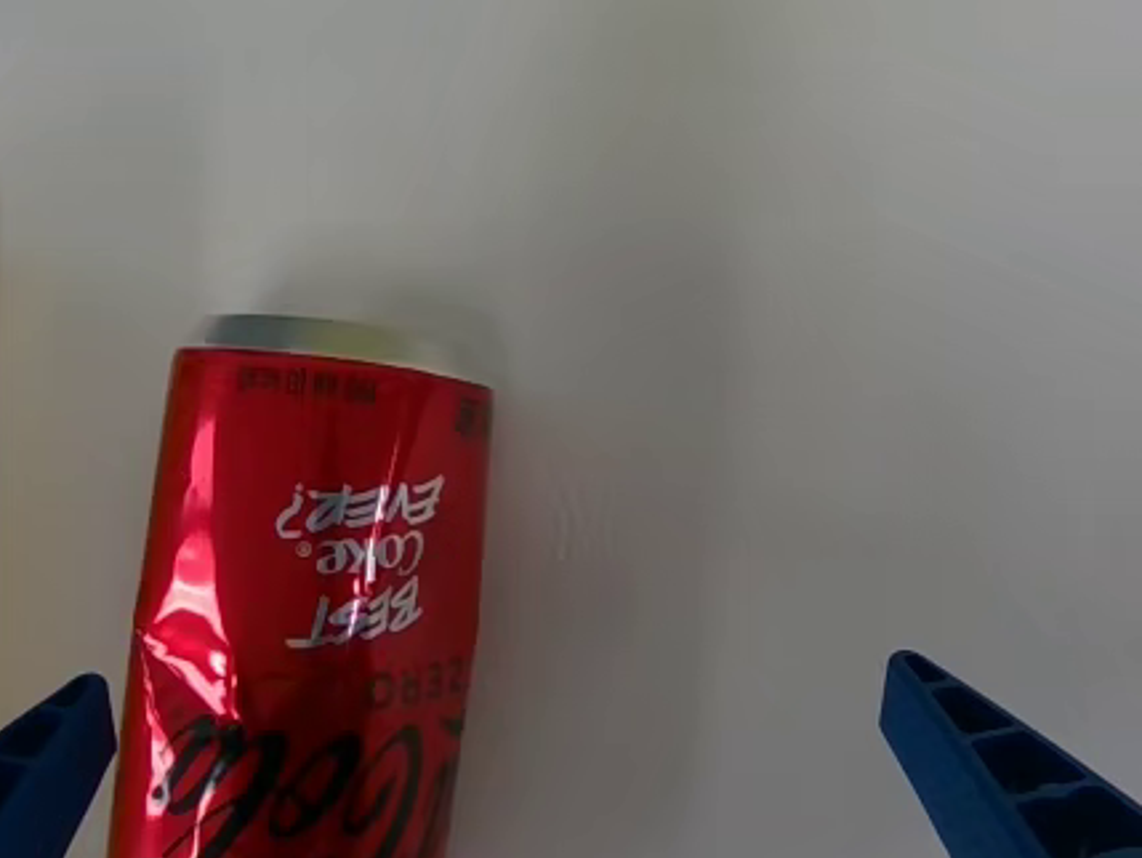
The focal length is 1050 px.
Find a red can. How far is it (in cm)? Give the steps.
Position in the image: (304, 622)
Edge pixels: (128, 677), (461, 719)
Size in the image = √((461 - 128)² + (719 - 677)²) = 336 px
Physical size ≈ 5.1 cm
Distance from the camera = focal length × physical size / size in the image = 1050 × 5.1 / 336 = 15.9 cm
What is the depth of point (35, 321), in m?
0.22
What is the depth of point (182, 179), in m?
0.22
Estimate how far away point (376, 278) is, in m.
0.20
